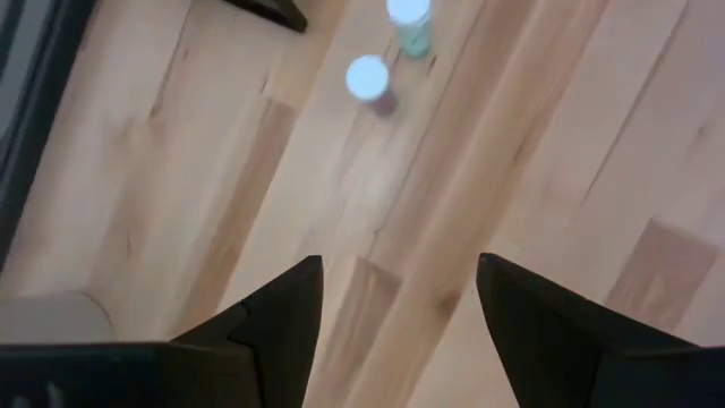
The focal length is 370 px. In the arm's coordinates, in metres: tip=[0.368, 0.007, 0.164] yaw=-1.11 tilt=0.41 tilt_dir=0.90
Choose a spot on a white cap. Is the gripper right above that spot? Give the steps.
White cap: at (368, 77)
Spot straight below the gripper: (421, 236)
Gap right in the picture: about -0.029 m
Gap up in the picture: about 0.099 m
Picture right, in the arm's axes = (cos(yaw), sin(yaw)) = (cos(-1.11), sin(-1.11)) = (0.445, -0.896)
Picture up, in the arm's axes = (-sin(yaw), cos(yaw)) = (0.896, 0.445)
Move = gap right * picture right + gap up * picture up = -0.029 * (0.445, -0.896) + 0.099 * (0.896, 0.445) = (0.076, 0.070) m
Target = tip + move = (0.368, 0.007) + (0.076, 0.070) = (0.444, 0.077) m
Length of the move = sqrt(0.076^2 + 0.070^2) = 0.103 m
Lined up (within 0.02 m)? 0.103 >= 0.02, so no
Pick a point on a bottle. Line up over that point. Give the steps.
Bottle: at (416, 40)
Spot straight below the gripper: (421, 236)
Gap right in the picture: about -0.001 m
Gap up in the picture: about 0.133 m
Picture right, in the arm's axes = (cos(yaw), sin(yaw)) = (cos(-1.11), sin(-1.11)) = (0.445, -0.896)
Picture up, in the arm's axes = (-sin(yaw), cos(yaw)) = (0.896, 0.445)
Move = gap right * picture right + gap up * picture up = -0.001 * (0.445, -0.896) + 0.133 * (0.896, 0.445) = (0.119, 0.060) m
Target = tip + move = (0.368, 0.007) + (0.119, 0.060) = (0.487, 0.067) m
Length of the move = sqrt(0.119^2 + 0.060^2) = 0.133 m
Lined up before moving (within 0.02 m)? 0.133 >= 0.02, so no
